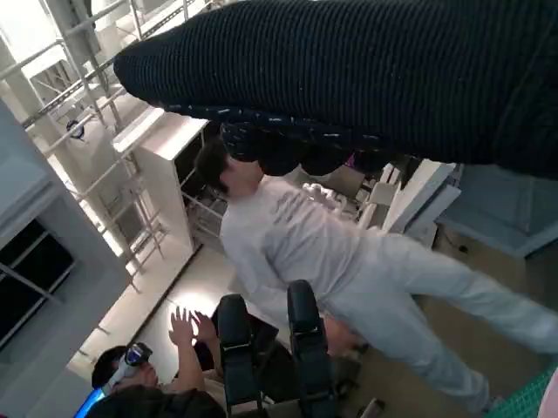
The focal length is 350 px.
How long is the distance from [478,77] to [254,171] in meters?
0.887

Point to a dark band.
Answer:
(349, 77)

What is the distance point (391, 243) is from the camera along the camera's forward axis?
1035 mm

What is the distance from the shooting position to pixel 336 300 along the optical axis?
38.29 inches

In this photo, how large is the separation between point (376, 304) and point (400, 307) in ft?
0.239

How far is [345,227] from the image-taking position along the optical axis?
1.036 m

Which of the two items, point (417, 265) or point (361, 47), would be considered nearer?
point (361, 47)

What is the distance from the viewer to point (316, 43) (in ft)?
0.205

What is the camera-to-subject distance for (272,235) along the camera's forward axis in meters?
0.961

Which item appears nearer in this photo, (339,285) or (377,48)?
(377,48)

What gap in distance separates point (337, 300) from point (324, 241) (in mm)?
167

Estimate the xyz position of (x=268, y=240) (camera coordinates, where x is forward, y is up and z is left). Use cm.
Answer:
(96.0, -9.0, 2.7)

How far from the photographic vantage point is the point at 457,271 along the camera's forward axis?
992mm

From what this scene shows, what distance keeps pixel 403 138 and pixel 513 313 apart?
1.179m

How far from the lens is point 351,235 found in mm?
1025

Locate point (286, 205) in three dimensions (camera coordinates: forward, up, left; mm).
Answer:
(1018, 8, -24)

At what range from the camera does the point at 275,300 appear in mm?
930
